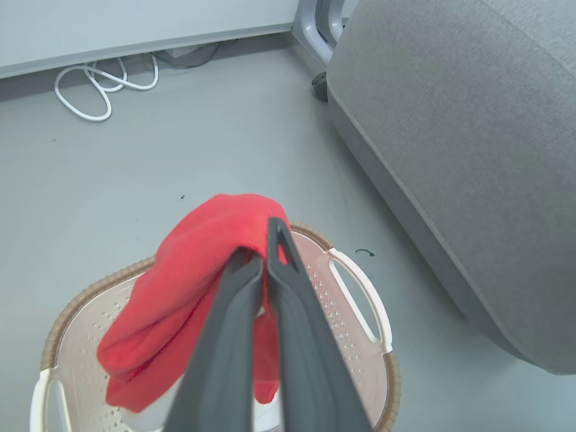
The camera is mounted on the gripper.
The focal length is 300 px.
Estimate the distance between the camera and the spot at x=202, y=96.
=> Approx. 0.598 m.
What depth would a depth sensor at the camera report for the spot at x=23, y=24?
=> Approx. 0.397 m.
Determine the distance from the spot at x=23, y=24 to the spot at x=551, y=34.
=> Approx. 0.679 m.
The spot at x=235, y=281 or the spot at x=16, y=303: which one is nearer the camera?
=> The spot at x=235, y=281.
